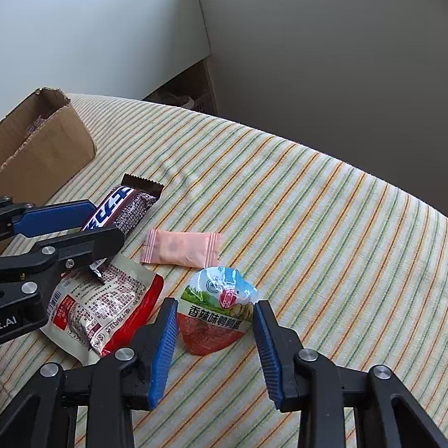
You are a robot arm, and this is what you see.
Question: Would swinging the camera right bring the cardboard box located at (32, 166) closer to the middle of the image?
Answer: No.

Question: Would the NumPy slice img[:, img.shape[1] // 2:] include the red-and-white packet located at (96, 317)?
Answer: No.

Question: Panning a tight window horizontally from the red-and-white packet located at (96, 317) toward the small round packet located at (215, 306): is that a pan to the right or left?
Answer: Right.

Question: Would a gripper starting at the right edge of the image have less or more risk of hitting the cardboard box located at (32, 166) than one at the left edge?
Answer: Less.

